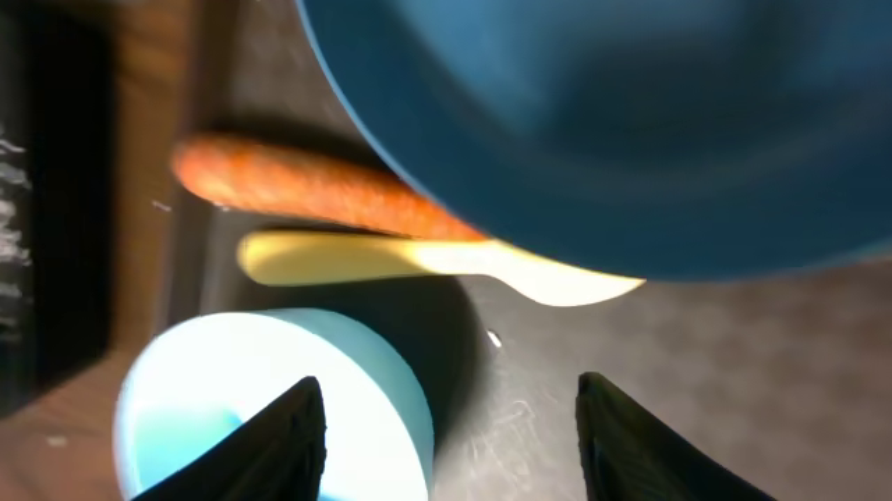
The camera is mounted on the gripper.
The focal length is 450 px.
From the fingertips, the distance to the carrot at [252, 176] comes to 107 millimetres.
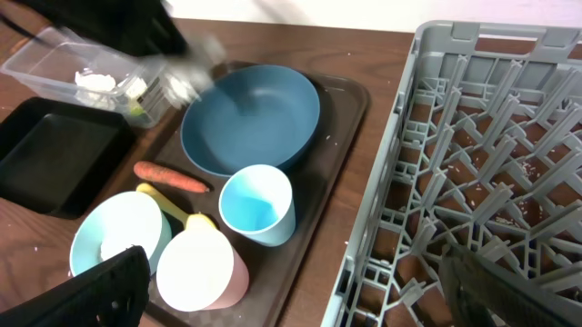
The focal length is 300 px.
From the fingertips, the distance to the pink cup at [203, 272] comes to 206 millimetres.
